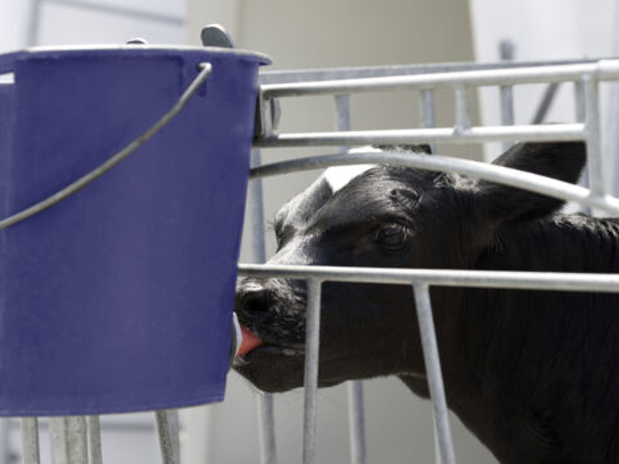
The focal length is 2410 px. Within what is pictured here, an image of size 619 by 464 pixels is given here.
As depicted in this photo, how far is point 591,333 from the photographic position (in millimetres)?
5845

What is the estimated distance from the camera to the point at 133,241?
12.4 ft

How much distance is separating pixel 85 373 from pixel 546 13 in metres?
7.64

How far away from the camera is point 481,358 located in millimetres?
5953

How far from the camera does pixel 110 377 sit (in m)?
3.80

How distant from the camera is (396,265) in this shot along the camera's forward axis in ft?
17.9

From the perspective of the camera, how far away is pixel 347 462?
7.69 metres

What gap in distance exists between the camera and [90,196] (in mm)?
3751

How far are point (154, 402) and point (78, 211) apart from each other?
34 cm

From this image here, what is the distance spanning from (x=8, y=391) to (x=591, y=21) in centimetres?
839

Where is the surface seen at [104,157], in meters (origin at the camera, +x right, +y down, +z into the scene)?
(-0.32, -0.12, 3.75)

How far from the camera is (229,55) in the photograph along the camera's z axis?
13.0ft

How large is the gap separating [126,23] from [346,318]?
5.76 m

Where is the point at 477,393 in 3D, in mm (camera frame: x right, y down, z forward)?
(416, 398, 5957)

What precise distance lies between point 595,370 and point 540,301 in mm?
294

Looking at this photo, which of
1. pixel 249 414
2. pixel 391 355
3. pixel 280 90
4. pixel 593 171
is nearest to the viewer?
pixel 593 171

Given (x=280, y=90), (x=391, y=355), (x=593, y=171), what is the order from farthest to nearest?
(x=391, y=355) → (x=280, y=90) → (x=593, y=171)

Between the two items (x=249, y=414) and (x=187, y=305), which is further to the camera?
(x=249, y=414)

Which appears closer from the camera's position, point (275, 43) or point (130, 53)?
point (130, 53)

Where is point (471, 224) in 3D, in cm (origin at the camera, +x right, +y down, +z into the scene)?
(39, -2, 574)

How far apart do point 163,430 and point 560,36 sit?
7127 mm

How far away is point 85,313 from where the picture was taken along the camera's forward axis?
377cm

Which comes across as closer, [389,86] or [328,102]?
[389,86]
